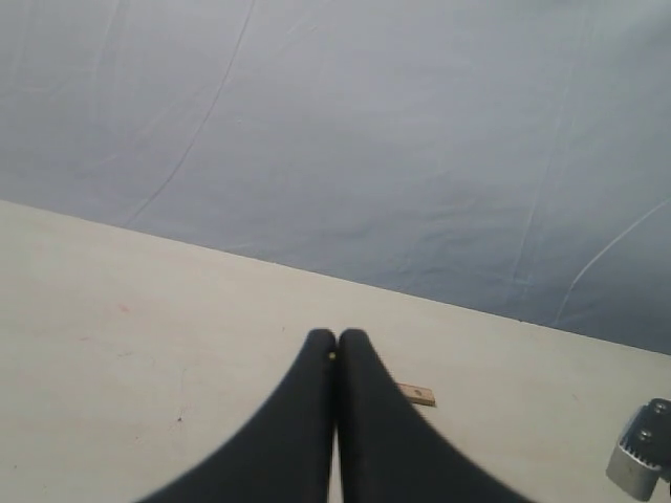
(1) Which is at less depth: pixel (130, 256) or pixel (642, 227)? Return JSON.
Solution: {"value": "pixel (130, 256)"}
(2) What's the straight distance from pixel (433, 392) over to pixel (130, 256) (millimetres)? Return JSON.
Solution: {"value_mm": 385}
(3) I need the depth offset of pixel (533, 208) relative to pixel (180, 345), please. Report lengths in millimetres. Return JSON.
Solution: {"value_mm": 409}
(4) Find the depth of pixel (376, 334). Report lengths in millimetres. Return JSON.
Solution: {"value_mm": 644}
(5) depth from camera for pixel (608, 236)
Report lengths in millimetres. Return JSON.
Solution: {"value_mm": 948}
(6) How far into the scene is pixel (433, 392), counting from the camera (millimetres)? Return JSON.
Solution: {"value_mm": 565}
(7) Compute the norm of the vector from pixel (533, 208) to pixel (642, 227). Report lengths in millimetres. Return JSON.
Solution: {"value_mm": 225}
